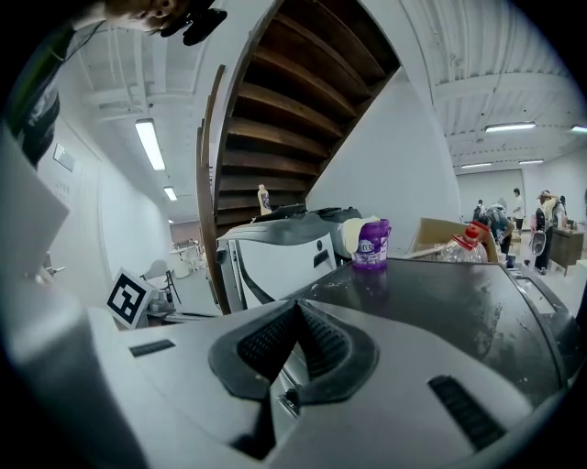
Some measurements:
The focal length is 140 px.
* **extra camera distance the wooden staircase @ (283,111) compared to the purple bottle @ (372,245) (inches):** 17.3
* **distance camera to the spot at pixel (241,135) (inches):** 34.9
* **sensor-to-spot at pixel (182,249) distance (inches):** 135.0
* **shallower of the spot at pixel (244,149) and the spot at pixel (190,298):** spot at pixel (244,149)
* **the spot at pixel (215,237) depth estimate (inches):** 55.0
